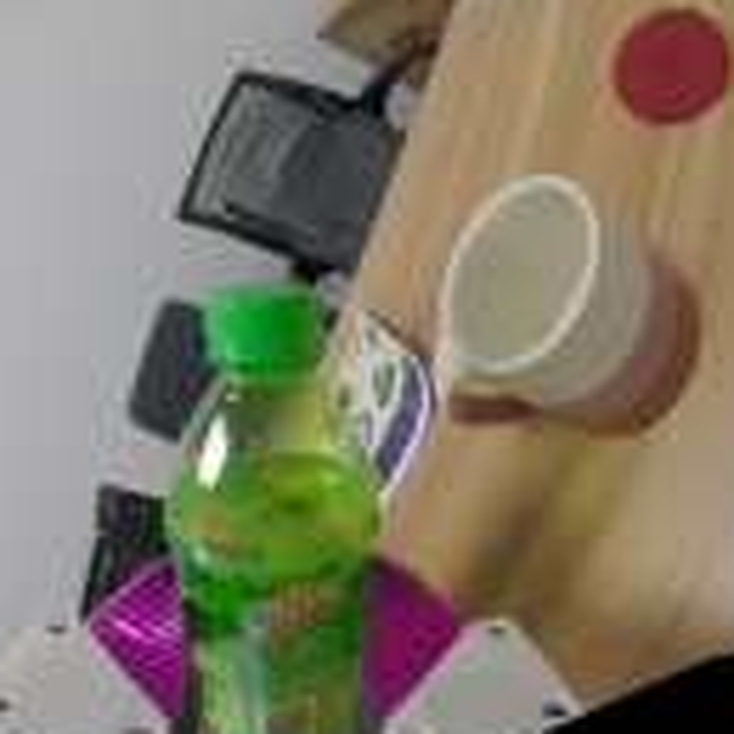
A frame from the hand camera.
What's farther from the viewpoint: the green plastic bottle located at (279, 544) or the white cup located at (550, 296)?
white cup

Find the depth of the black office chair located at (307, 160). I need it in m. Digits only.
0.932

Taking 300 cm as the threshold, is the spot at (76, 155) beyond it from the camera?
no

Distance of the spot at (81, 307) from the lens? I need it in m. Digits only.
1.335

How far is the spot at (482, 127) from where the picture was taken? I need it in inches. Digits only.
13.1

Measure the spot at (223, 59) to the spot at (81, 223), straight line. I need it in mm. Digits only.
703

